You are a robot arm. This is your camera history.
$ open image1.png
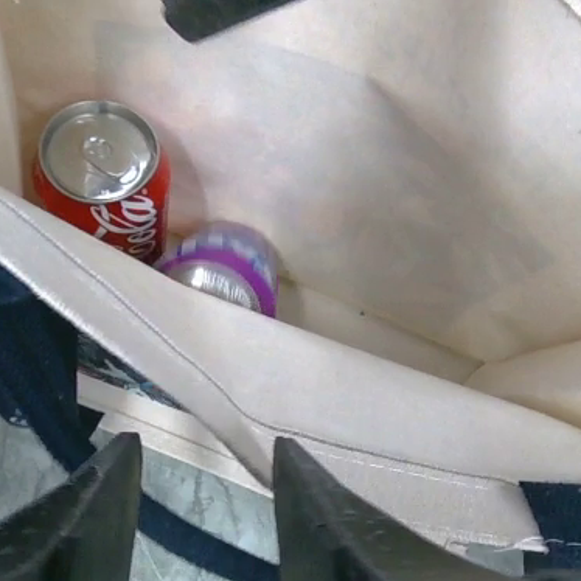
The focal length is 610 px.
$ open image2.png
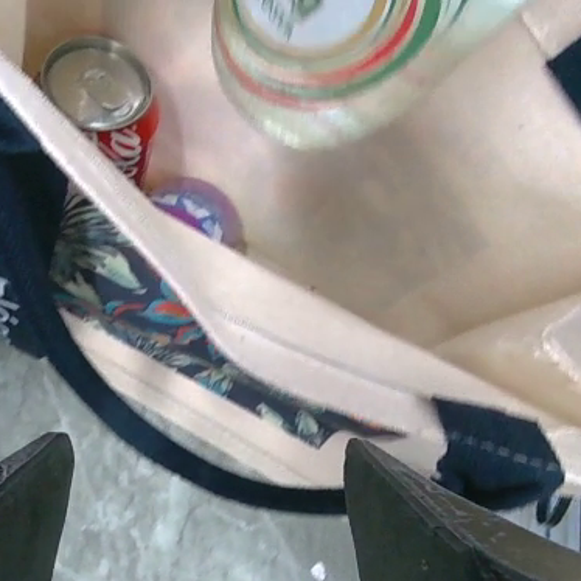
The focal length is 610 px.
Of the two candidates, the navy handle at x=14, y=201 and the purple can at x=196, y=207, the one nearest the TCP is the navy handle.
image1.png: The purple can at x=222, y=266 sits 140 millimeters from the gripper's fingertips.
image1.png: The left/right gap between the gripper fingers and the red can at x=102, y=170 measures 54 millimeters left.
